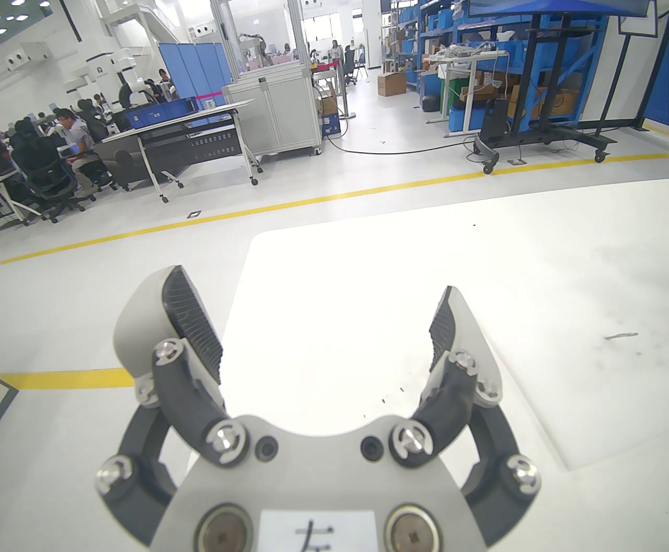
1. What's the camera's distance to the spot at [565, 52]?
189.2 centimeters
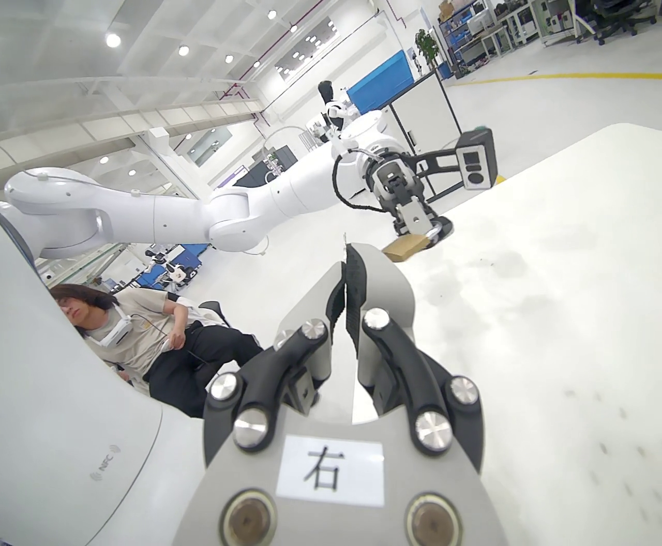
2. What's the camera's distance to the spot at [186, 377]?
118.5 centimeters
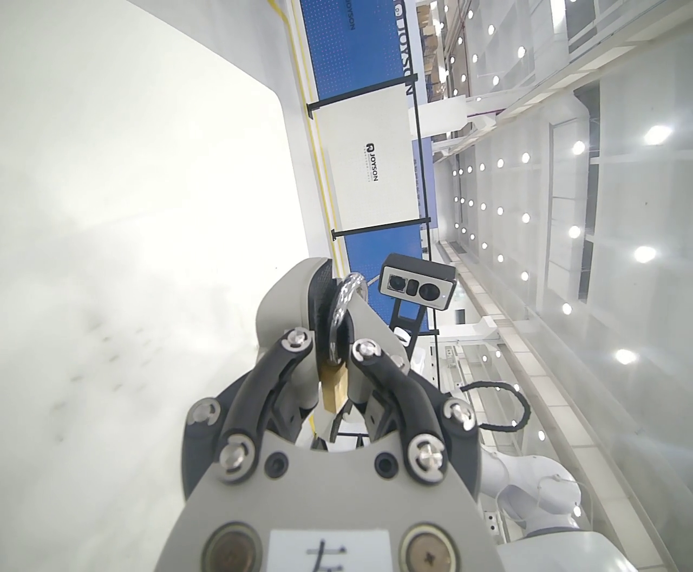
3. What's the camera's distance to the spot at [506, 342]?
702.8 centimeters
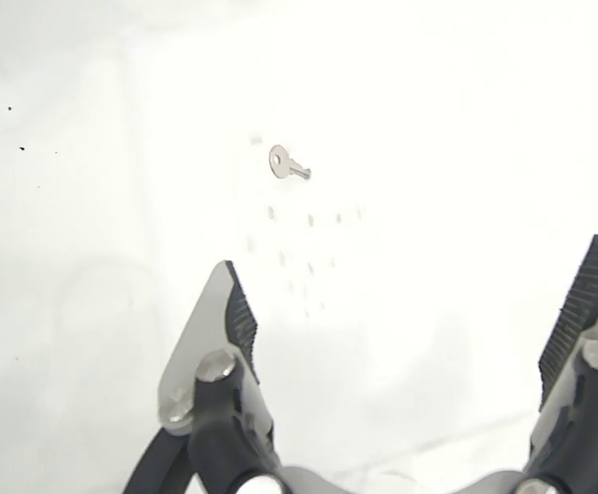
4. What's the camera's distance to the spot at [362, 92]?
25.2 centimeters
